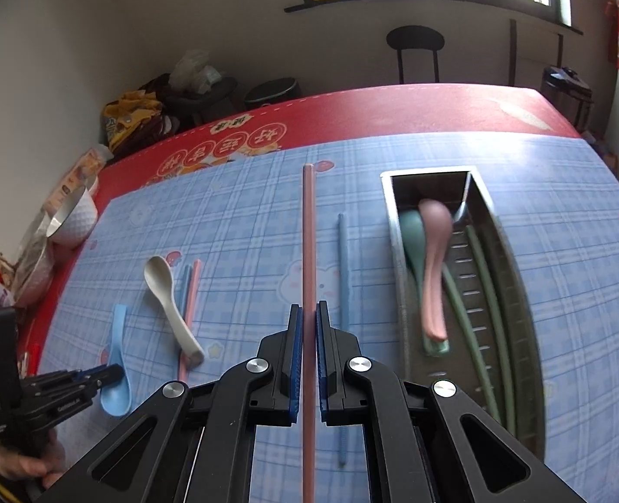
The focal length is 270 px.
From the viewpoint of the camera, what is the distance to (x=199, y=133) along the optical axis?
0.53 m

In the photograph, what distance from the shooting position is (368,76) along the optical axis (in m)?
1.00

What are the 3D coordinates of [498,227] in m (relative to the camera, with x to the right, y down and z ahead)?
(0.148, -0.018, 0.172)

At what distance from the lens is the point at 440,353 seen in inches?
6.30

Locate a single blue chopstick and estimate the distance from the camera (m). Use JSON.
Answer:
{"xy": [344, 274], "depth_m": 0.232}

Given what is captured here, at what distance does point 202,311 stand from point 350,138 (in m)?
0.30

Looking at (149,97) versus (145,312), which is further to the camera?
(149,97)

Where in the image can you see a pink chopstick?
[308, 231]

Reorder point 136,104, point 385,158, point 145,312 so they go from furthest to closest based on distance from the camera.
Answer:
point 136,104 → point 385,158 → point 145,312

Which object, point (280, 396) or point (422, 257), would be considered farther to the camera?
point (422, 257)

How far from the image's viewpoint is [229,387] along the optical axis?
0.07 m

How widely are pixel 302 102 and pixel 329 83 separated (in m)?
0.74

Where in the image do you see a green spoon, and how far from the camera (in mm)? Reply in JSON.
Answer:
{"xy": [412, 231], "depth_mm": 218}

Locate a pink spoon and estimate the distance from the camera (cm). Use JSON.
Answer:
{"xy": [434, 265], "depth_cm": 19.8}

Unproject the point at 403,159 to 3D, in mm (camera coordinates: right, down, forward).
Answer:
(116, -113, 303)

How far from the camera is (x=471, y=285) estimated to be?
193mm

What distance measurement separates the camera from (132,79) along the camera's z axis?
88.2 cm

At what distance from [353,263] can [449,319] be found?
0.10 meters

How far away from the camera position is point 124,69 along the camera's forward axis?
81.4 cm

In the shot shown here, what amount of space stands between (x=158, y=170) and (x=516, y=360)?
0.63 m

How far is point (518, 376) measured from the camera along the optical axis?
5.04 inches
